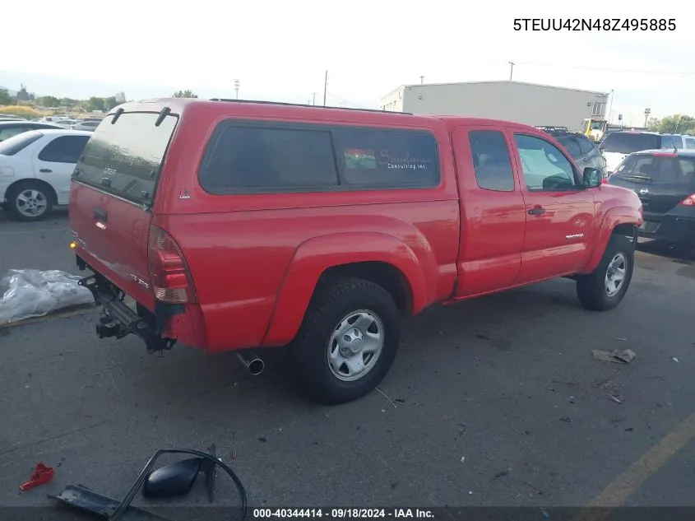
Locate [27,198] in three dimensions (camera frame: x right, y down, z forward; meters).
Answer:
(-5.28, -1.02, 9.23)

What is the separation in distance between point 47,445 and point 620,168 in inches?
376

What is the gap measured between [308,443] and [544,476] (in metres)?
1.39

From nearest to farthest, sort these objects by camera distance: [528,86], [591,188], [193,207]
1. [193,207]
2. [591,188]
3. [528,86]

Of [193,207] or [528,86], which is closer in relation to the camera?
[193,207]

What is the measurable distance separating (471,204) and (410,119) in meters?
0.82

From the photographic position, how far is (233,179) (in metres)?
3.20

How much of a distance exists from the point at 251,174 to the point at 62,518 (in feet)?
6.64

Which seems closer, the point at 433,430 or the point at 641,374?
the point at 433,430

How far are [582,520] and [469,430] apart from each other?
2.96 feet

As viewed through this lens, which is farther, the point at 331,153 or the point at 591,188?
the point at 591,188

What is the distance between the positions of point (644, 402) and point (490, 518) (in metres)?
1.94

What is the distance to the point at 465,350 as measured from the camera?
495 cm

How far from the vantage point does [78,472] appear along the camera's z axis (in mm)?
3051

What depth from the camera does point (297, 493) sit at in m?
2.96

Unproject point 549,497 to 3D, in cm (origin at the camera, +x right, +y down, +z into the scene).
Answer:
(109, 128, 301)

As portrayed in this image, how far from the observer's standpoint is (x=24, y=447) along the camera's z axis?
3242 millimetres

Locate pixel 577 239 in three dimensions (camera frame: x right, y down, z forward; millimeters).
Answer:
(2237, -200, 5434)

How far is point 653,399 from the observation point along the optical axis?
416 cm

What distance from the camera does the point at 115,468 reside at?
3.09 m

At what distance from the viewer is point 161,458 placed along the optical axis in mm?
3201

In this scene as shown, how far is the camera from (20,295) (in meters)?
5.18

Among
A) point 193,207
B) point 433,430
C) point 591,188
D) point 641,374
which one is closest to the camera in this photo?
point 193,207
